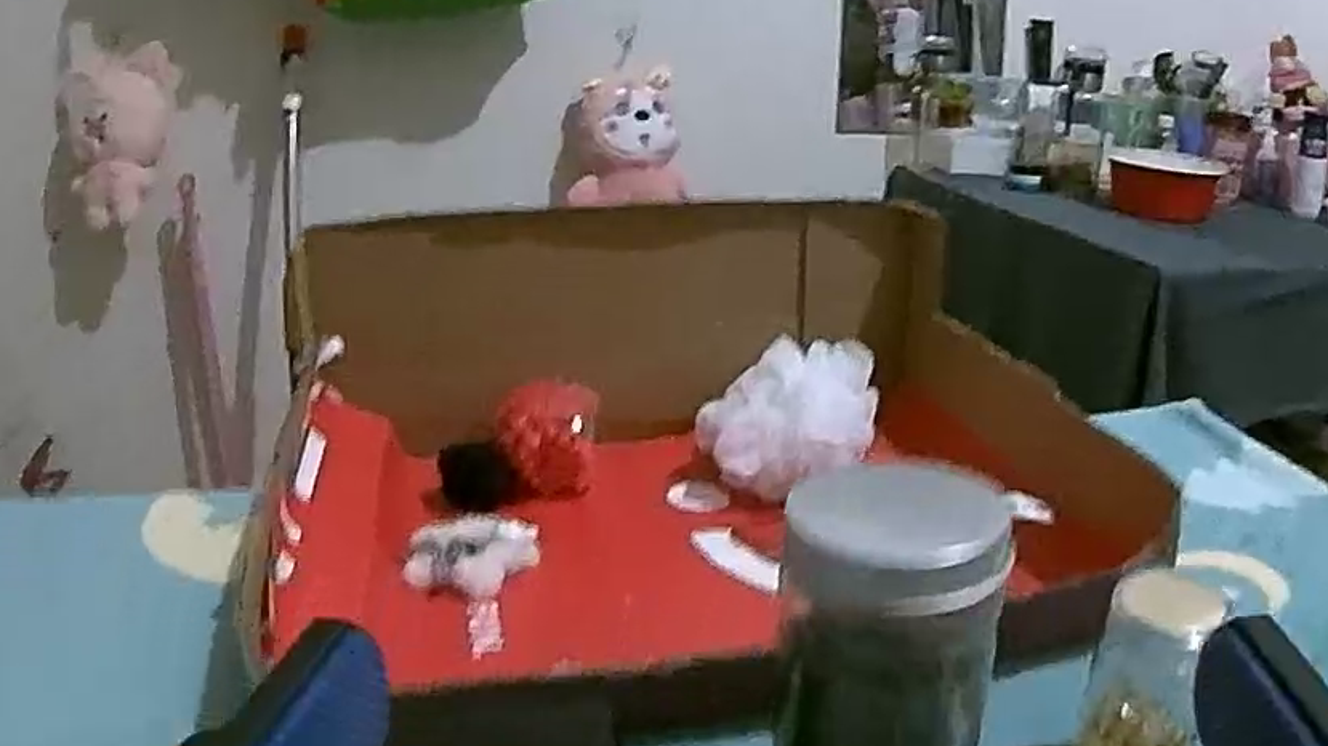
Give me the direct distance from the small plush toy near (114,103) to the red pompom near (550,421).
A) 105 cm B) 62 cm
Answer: A
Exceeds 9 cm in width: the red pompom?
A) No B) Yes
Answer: A
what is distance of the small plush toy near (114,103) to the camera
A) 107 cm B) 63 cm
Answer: A
